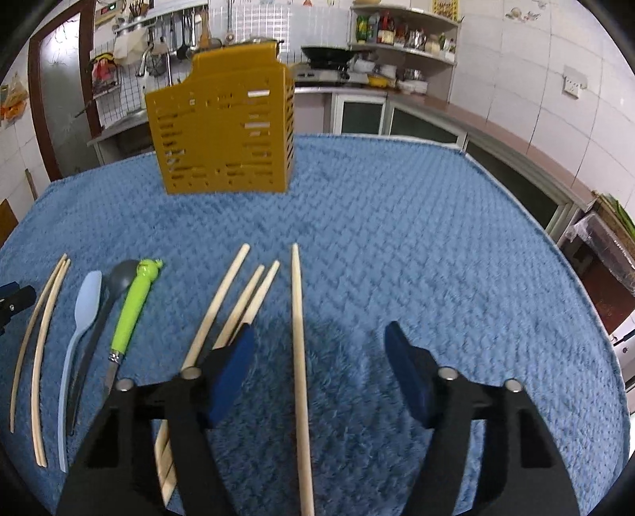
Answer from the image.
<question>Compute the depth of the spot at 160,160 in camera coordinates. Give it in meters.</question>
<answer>0.217 meters</answer>
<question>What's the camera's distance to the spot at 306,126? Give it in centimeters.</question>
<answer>112.3 centimeters</answer>
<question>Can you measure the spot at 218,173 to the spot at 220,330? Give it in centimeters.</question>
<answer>17.1 centimeters</answer>
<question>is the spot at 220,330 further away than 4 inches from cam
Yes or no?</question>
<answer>yes</answer>
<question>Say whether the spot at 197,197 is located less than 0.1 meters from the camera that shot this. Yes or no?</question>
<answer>no</answer>
